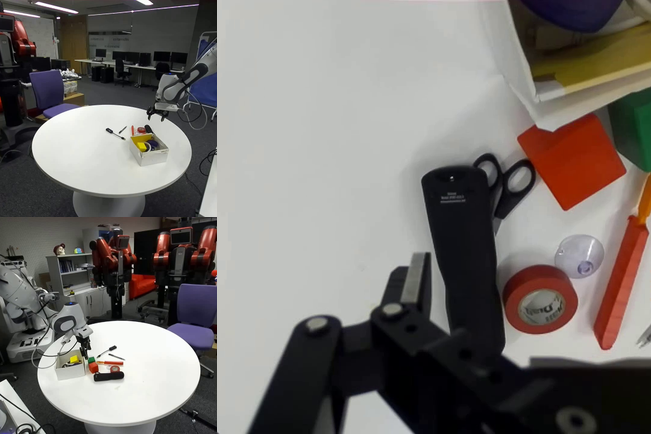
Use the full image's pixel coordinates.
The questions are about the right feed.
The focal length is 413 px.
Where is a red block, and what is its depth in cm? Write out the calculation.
Position in the image: (575, 160)
Endpoints: (539, 174), (606, 132)
Span in the image = √((606 - 539)² + (174 - 132)²) = 79 px
Actual span ≈ 5.1 cm
Distance = focal length × actual span / span in the image = 413 × 5.1 / 79 = 26.7 cm
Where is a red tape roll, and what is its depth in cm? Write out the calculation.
Position in the image: (540, 279)
Endpoints: (505, 316), (571, 283)
Span in the image = √((571 - 505)² + (316 - 283)²) = 74 px
Actual span ≈ 6.5 cm
Distance = focal length × actual span / span in the image = 413 × 6.5 / 74 = 36.3 cm
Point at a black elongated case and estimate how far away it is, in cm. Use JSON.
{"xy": [464, 242], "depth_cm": 32.0}
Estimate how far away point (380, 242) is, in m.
0.347
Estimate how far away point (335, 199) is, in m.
0.326
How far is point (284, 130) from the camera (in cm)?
29.9
